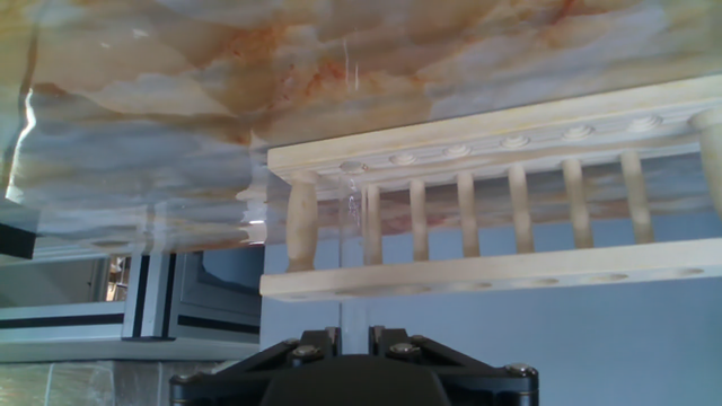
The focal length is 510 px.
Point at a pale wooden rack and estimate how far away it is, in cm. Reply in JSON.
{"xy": [627, 125], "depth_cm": 25.1}
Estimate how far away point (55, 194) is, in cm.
36.7
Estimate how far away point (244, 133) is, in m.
0.280
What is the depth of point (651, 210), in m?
0.429
